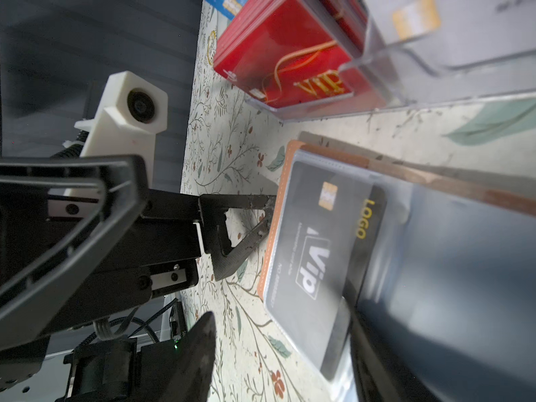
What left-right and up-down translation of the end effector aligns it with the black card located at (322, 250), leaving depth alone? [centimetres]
1.9 to the right; 1.7 up
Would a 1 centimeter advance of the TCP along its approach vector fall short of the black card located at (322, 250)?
Yes
